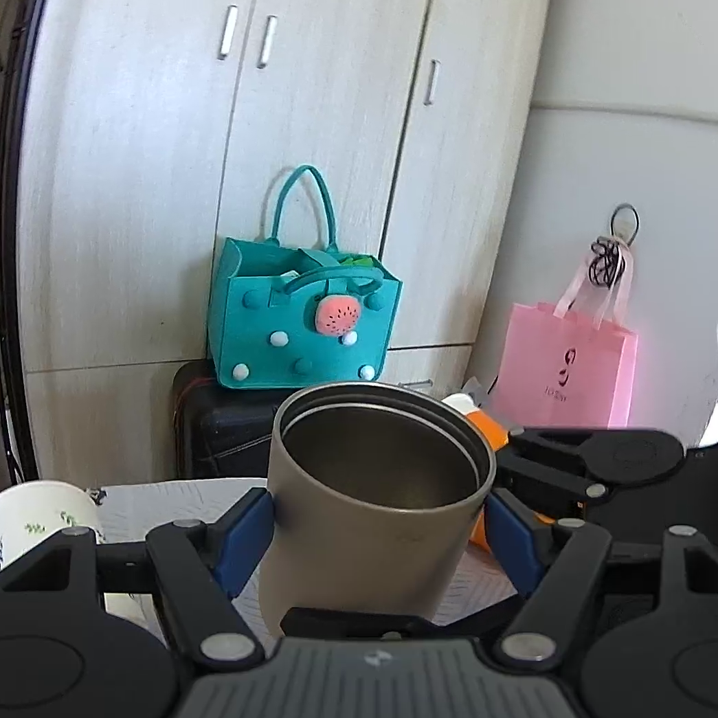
Query: which one closer to camera, the tan metal cup seen at (381, 480) or the pink bag seen at (568, 365)?
Result: the tan metal cup
Query: I'm curious how wide the tan metal cup seen at (381, 480) is. Answer in mm.
Result: 55 mm
